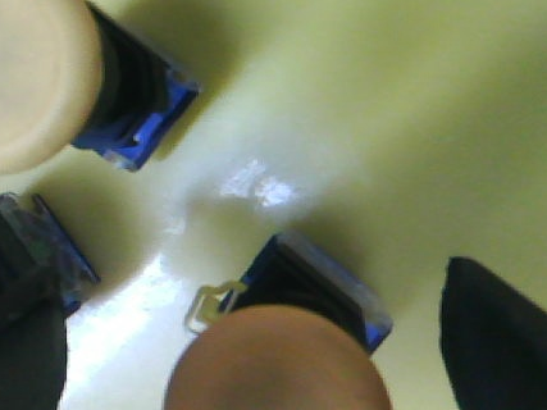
(1) Give the depth of the button @ (273,385) relative to the camera. Use centimetres.
Solution: 9.7 cm
